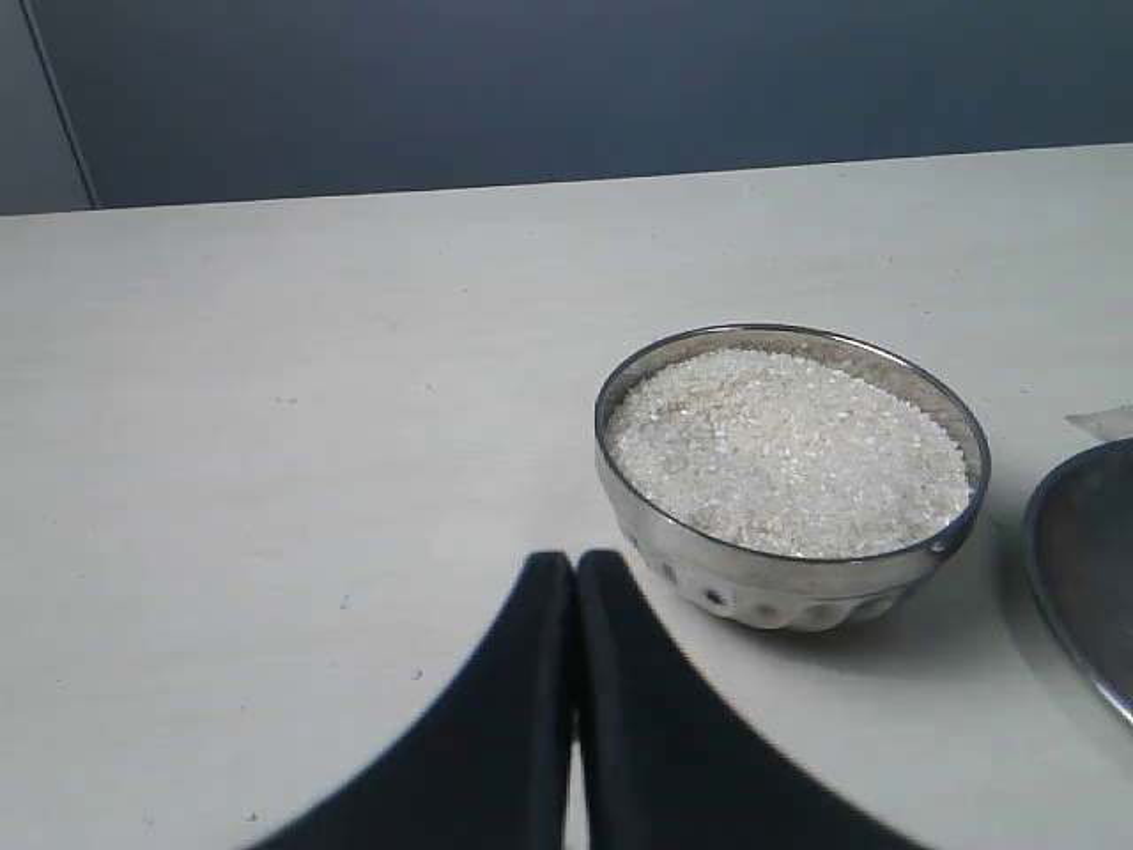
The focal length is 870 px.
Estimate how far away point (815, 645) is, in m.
0.32
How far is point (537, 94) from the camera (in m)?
0.88
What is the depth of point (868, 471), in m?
0.31
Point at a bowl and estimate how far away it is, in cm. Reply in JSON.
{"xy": [756, 588], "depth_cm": 27.3}
